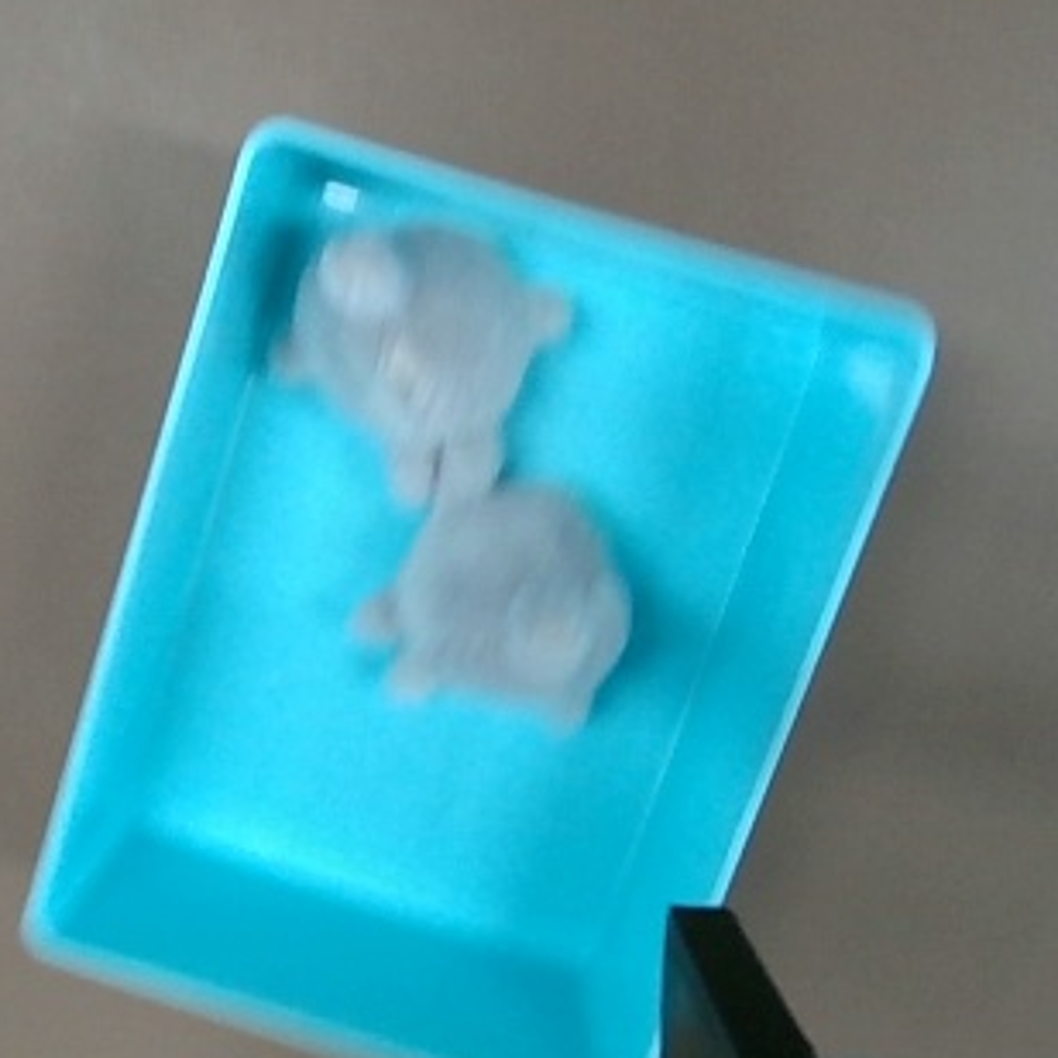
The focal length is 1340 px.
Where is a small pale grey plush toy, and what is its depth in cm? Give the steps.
Location: (417, 328)
Endpoints: (296, 300), (513, 403)
Span in pixels = sqrt((513 - 296)^2 + (403 - 300)^2) = 240 px
Real span ≈ 9.1 cm
Depth = focal length * real span / span in pixels = 1340 * 9.1 / 240 = 50.8 cm
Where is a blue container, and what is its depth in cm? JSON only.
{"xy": [417, 891], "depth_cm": 59.8}
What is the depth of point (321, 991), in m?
0.528
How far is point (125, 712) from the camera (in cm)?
53.1
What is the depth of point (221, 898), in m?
0.568
